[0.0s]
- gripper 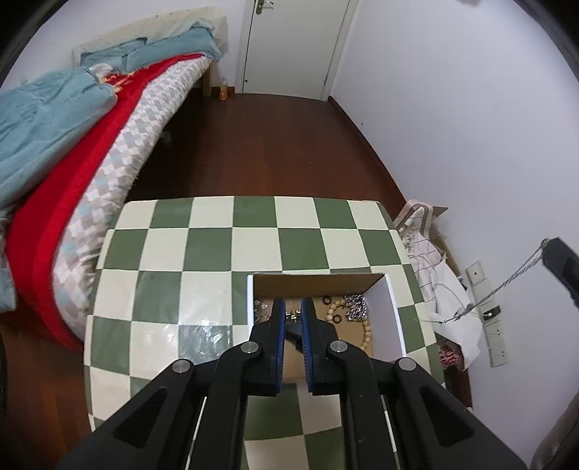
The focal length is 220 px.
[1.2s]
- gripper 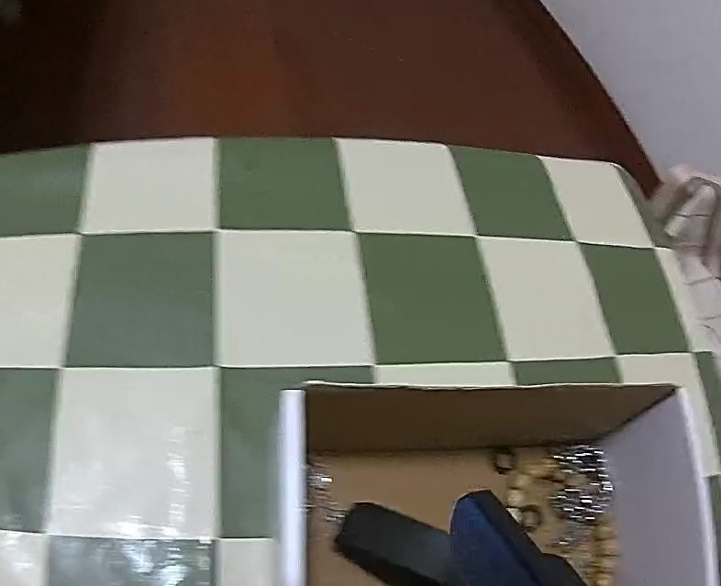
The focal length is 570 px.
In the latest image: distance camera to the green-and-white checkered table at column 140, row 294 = 10.5 inches
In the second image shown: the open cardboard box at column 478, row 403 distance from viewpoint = 8.4 inches
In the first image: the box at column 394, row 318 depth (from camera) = 9.8 inches
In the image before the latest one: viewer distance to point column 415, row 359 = 11.3 inches
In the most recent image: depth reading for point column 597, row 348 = 12.4 inches
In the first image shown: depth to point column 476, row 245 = 26.2 inches
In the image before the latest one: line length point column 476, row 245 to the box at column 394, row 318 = 29.6 inches
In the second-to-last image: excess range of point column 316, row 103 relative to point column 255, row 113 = 14.0 inches
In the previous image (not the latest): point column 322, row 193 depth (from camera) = 44.3 inches
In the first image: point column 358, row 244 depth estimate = 15.4 inches
